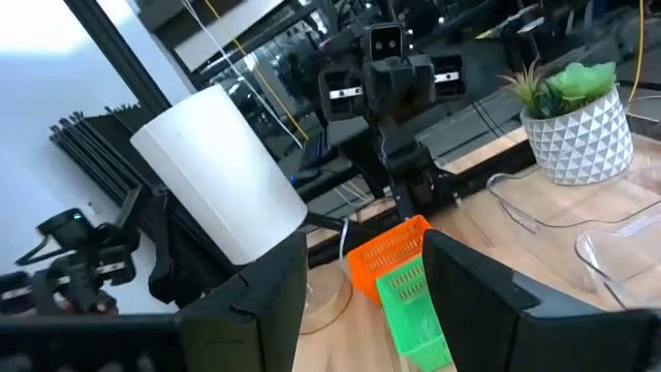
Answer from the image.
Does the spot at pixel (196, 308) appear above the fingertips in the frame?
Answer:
No.
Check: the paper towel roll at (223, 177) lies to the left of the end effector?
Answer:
Yes
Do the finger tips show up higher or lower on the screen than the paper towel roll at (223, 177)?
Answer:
The finger tips are lower in the picture.
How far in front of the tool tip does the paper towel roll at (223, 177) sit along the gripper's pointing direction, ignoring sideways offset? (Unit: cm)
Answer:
About 35.8 centimeters along the axis.
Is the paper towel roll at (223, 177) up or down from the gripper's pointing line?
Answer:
Shift down.
